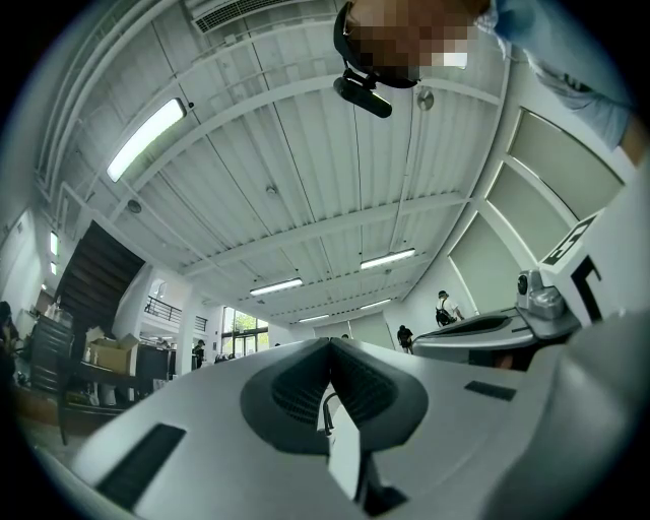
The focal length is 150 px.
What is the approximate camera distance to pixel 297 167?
1.56m

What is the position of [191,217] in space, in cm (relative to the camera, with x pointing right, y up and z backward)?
(-191.0, 62.4, -171.3)

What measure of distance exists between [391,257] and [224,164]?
3.04 m

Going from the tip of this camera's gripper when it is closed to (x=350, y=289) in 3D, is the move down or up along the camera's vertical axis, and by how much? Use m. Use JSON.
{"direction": "down", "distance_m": 0.798}

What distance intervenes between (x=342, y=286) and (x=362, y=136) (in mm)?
3572

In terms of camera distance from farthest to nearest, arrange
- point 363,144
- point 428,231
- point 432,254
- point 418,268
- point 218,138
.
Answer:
point 418,268
point 432,254
point 428,231
point 363,144
point 218,138

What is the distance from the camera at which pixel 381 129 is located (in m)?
1.32

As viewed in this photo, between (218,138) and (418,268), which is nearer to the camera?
(218,138)

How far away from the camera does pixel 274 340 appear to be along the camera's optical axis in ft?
15.20

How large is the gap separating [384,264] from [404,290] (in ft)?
5.04

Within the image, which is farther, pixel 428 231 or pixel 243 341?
pixel 243 341

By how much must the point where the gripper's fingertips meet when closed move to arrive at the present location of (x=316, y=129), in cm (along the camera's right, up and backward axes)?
(-10.8, 139.2, -115.0)

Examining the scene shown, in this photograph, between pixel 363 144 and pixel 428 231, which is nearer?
pixel 363 144

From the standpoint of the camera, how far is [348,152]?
151.9 cm

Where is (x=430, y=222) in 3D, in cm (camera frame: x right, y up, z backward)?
(213.2, 80.1, -275.0)

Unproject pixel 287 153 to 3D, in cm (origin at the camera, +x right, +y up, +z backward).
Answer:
(-40.7, 114.9, -140.4)

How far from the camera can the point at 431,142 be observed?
4.748 ft

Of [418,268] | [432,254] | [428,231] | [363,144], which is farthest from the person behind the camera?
[418,268]

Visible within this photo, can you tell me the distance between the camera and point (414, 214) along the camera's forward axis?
250.3cm

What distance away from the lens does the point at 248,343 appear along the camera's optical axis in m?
4.49

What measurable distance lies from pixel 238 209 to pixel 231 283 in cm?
214.4

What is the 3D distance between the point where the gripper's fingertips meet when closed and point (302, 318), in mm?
4864

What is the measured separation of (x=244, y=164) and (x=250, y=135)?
319mm

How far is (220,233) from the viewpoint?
207.1 cm

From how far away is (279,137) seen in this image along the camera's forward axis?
49.36 inches

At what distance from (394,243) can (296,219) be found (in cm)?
213.6

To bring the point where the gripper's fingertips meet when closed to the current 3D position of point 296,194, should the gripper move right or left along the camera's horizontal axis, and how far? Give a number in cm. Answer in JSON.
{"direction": "left", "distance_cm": 39.7}
